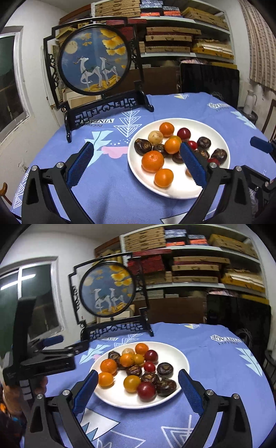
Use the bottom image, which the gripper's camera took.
### What's the as-the-crow-flies distance from the spot at [215, 384] to the yellow tomato at [132, 383]? [m] Roughly is fine.
That's roughly 0.19 m.

### What depth does the camera see the spot at [62, 302] at? [m] Roughly is fine.
1.07 m.

### How do the spot at [92, 299] and the yellow tomato at [132, 383] compare, which is closer to the camera?
The yellow tomato at [132, 383] is nearer.

### Is the camera more than 0.09 m away from the spot at [215, 384]?
yes

### Tell which is farther away: the spot at [175, 360] or the spot at [156, 289].
The spot at [156, 289], it's more distant.

